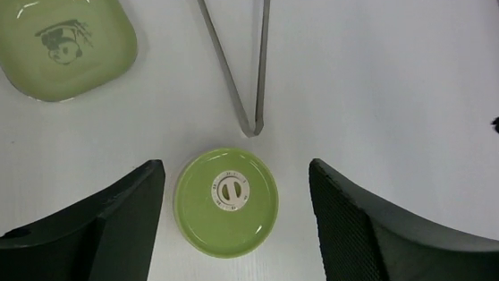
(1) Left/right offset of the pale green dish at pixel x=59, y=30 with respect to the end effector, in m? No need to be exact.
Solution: 0.21 m to the left
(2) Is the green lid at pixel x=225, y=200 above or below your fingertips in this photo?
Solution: below
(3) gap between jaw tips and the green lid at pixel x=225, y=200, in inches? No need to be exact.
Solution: approximately 9 in
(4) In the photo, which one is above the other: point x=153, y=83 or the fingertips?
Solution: point x=153, y=83
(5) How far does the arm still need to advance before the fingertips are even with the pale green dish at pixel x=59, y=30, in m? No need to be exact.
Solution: approximately 0.26 m
